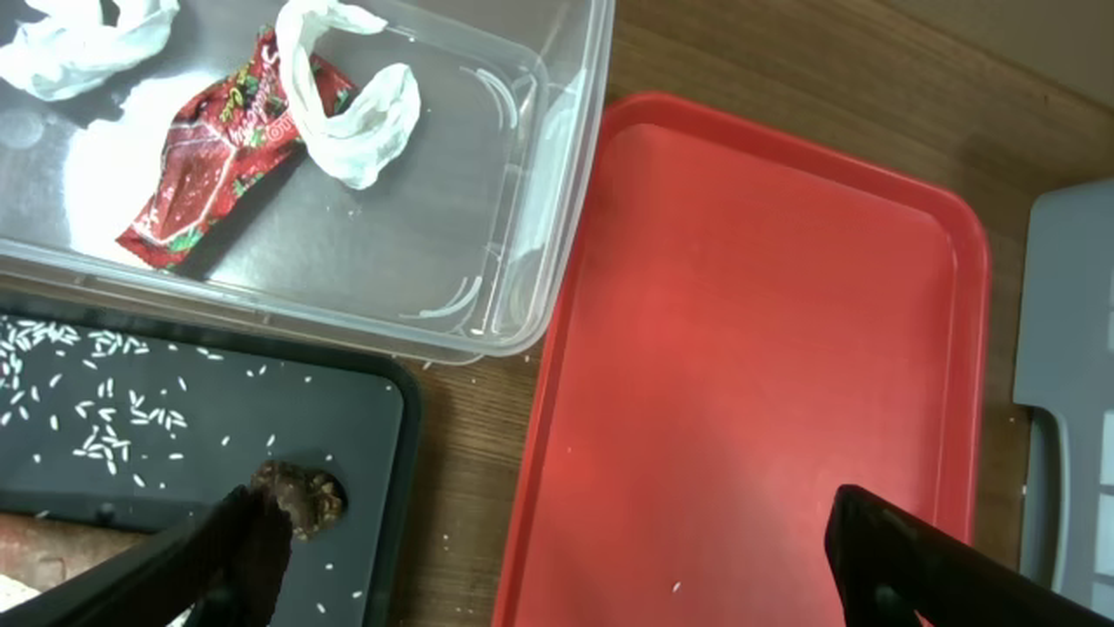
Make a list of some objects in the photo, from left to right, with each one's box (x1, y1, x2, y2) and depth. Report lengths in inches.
1. clear plastic container: [0, 0, 613, 362], 12.2 in
2. crumpled white tissue: [0, 0, 179, 101], 10.1 in
3. black tray: [0, 291, 423, 627], 11.4 in
4. red candy wrapper: [117, 28, 353, 270], 10.8 in
5. crumpled white tissue: [275, 0, 421, 190], 10.9 in
6. red tray: [494, 94, 989, 627], 13.9 in

